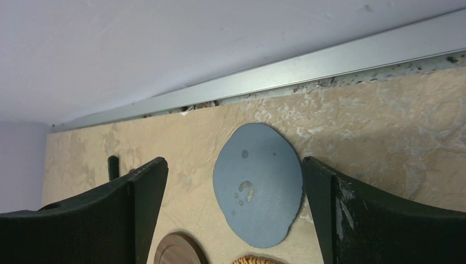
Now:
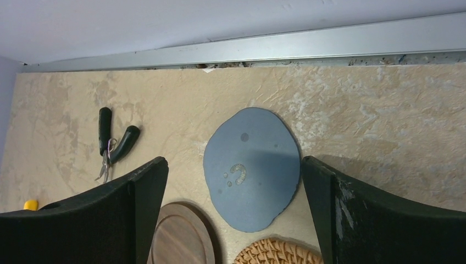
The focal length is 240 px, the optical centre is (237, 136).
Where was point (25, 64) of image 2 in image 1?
[53, 125]
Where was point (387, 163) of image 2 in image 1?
hidden
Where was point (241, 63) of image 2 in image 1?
[213, 102]
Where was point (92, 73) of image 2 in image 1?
[101, 127]
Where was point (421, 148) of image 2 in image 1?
[350, 159]
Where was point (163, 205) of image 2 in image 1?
[163, 237]
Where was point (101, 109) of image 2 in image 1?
[109, 158]
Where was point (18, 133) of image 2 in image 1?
[51, 187]
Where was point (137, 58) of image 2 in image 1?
[134, 108]
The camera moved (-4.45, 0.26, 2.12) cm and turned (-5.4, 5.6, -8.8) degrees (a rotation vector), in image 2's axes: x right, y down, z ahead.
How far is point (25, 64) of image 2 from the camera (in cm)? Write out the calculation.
Same point in image 1: (53, 125)
Lens distortion: small
Corrected for the turn = (53, 125) rotated by (5.4, -5.6, 8.8) degrees = (16, 67)
Parallax in x = 16 − 25 = -9 px, too small to triangulate
Depth by eye ≈ 64.0 cm
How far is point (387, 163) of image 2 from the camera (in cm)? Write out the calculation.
Same point in image 1: hidden, so can't triangulate
Depth by eye ≈ 12.7 cm
